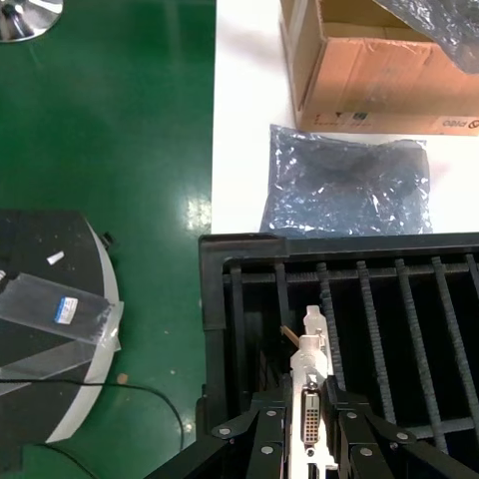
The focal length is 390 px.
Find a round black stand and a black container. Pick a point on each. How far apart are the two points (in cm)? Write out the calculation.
Round black stand: pixel (26, 388), depth ≈ 72.8 cm
Black container: pixel (434, 299), depth ≈ 38.4 cm
Offset across the image ≈ 67.2 cm
Depth offset = 72.8 - 38.4 = 34.4 cm
Total distance = √(offset across the image² + depth offset²) = √(67.2² + 34.4²) = 75.5 cm
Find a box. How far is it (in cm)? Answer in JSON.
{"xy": [414, 71], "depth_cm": 48.2}
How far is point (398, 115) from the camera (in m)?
0.56
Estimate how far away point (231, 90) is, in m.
0.58
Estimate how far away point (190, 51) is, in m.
1.49
